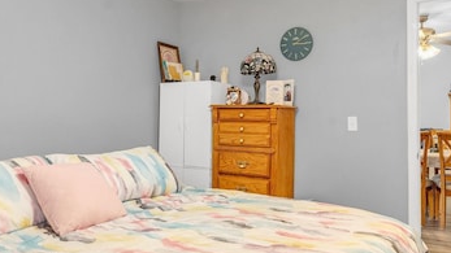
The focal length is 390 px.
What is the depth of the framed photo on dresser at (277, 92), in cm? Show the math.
Edges: (264, 92), (294, 92)
True size ≈ 27.7 cm
Apparent size = 294 - 264 = 30 px
Distance from the camera = focal length × true size / apparent size = 390 × 27.7 / 30 = 360.1 cm
